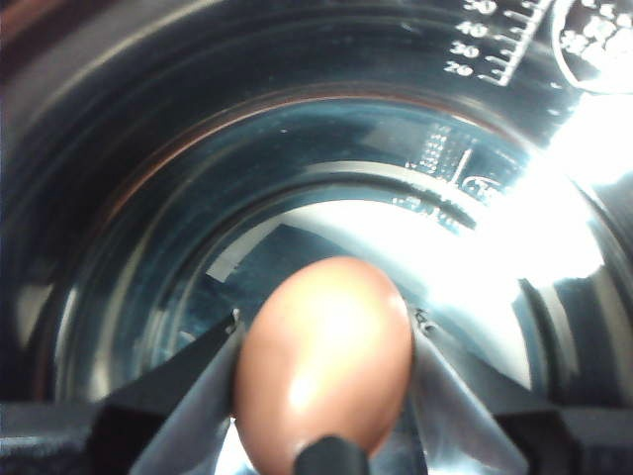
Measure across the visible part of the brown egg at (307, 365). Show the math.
Physical size: about 4.2 cm
Edges: (237, 365), (410, 365)
Size in pixels = 410 - 237 = 173 px
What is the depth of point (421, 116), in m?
0.142
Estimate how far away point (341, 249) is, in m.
0.176
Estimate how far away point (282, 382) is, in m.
0.096
